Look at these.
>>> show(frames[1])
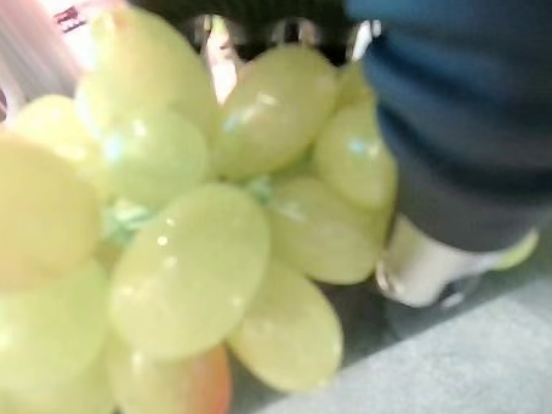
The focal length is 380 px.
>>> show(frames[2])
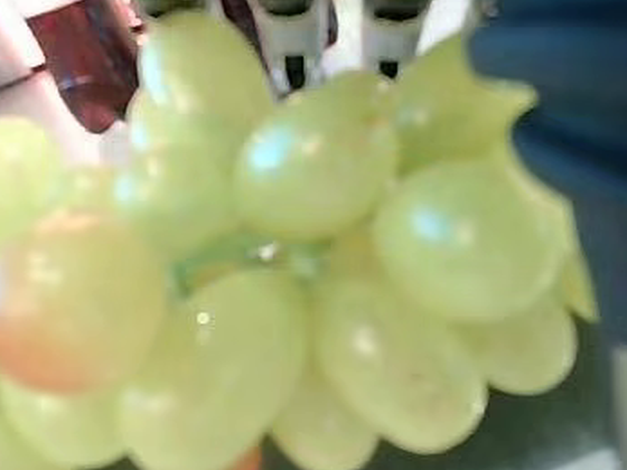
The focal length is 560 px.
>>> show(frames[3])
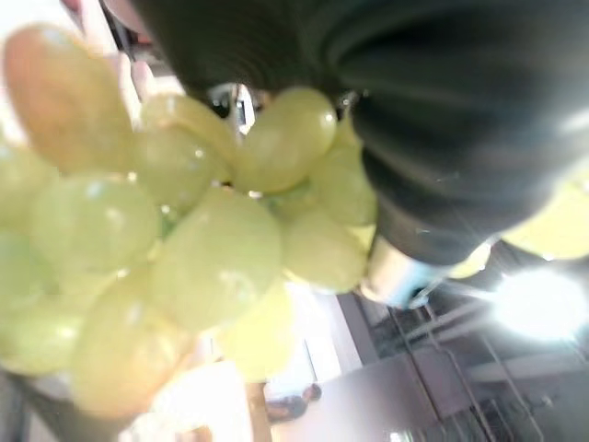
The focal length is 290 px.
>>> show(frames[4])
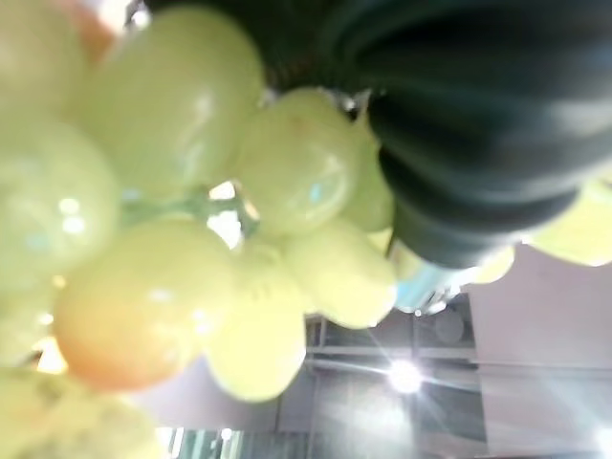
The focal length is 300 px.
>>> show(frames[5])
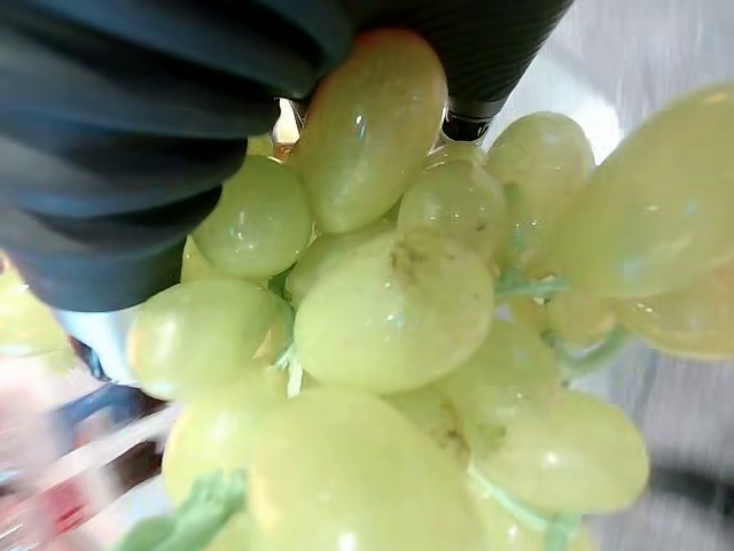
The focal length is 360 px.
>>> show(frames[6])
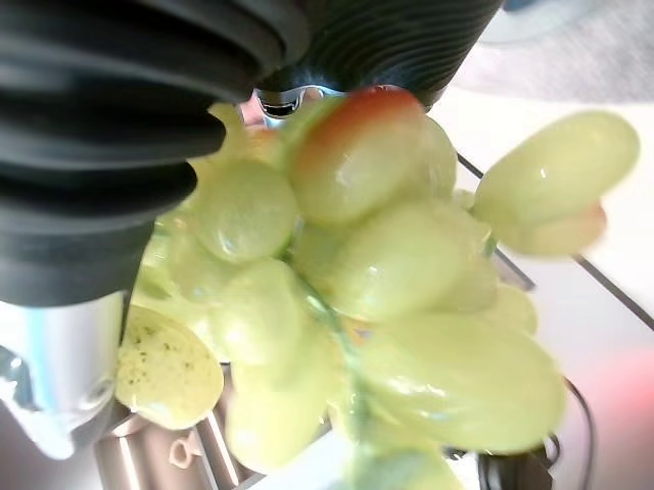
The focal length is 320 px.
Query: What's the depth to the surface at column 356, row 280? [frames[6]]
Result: 64 mm
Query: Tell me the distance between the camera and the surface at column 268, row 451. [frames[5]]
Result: 70 mm
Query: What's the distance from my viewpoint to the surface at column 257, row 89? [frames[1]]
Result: 86 mm
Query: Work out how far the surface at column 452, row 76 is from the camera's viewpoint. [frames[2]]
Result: 107 mm
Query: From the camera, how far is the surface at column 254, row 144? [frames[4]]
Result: 69 mm
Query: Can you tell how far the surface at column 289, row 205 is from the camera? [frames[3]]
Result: 86 mm
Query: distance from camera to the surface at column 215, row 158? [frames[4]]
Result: 65 mm
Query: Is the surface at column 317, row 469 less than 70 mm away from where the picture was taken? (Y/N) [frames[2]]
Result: N
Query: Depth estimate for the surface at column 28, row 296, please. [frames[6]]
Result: 44 mm
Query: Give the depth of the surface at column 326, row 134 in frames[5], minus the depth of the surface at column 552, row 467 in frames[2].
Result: -32 mm
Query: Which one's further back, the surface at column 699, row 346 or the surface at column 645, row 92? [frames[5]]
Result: the surface at column 645, row 92
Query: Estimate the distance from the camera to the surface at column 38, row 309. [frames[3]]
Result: 68 mm
